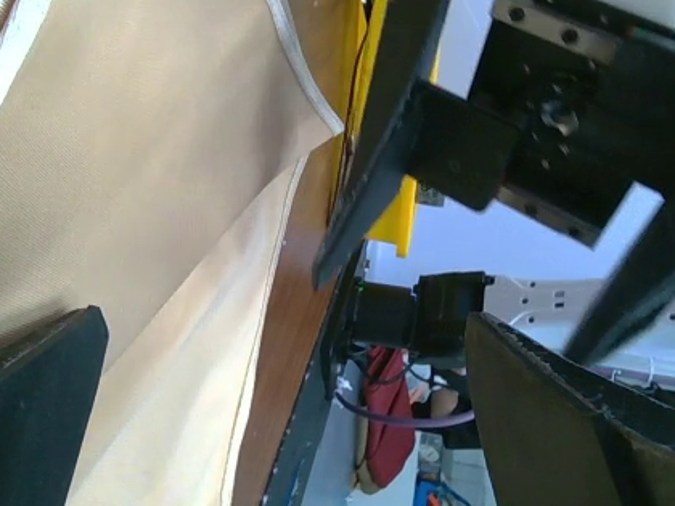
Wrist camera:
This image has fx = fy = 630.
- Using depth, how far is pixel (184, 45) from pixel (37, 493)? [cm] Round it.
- ~13 centimeters
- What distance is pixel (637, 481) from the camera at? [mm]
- ~73 millimeters
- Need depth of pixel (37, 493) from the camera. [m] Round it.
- ~0.11 meters
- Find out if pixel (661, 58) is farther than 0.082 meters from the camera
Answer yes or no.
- yes
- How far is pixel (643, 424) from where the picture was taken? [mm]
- ~84 millimeters
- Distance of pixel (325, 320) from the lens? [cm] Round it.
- ~56 centimeters
